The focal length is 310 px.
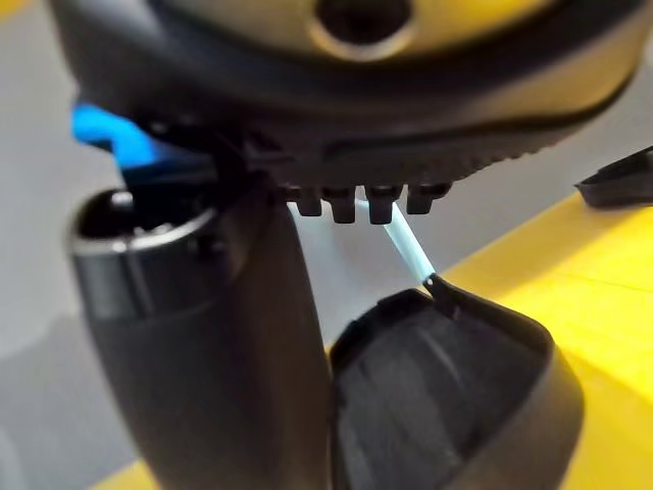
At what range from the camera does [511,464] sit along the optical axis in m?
0.132

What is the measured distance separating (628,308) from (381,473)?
7.32 inches

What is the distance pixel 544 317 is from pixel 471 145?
0.765ft

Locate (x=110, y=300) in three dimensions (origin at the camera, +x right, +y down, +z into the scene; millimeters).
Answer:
(-33, 7, 45)

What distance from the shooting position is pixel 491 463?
13.7 cm

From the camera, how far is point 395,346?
28.9 centimetres

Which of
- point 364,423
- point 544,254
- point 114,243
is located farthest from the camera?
point 544,254

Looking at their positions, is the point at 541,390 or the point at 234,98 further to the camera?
the point at 541,390

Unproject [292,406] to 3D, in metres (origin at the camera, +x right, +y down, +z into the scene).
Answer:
(-0.009, 0.034, 0.066)

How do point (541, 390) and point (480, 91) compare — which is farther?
point (541, 390)

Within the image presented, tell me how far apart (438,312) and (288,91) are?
0.290m

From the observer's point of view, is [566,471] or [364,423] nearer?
[566,471]

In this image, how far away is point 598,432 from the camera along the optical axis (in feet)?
0.447

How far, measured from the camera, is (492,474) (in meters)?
0.133

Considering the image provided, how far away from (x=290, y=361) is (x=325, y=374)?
0.023 m

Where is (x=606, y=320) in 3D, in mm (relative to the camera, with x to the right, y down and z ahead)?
(176, 45, 198)

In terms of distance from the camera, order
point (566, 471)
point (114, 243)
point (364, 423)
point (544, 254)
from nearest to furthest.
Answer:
point (114, 243) → point (566, 471) → point (364, 423) → point (544, 254)

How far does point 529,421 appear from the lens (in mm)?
143

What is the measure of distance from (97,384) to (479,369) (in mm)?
900

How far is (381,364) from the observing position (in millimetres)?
273

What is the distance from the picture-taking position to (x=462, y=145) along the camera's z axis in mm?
56

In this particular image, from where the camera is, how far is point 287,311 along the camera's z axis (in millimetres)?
66

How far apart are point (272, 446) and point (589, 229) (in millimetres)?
395
